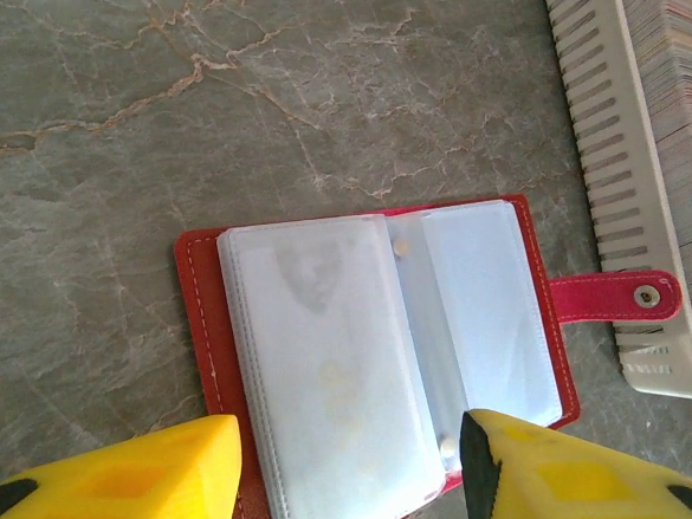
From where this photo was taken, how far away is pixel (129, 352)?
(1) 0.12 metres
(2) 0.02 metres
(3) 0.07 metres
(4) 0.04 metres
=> (1) 0.12 metres
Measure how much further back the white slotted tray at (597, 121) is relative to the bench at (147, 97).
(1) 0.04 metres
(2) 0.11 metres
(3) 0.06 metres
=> (2) 0.11 metres
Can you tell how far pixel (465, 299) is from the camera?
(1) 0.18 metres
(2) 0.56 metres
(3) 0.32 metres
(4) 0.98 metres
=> (1) 0.18 metres
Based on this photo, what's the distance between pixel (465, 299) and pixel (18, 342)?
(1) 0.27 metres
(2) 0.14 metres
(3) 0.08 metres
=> (2) 0.14 metres
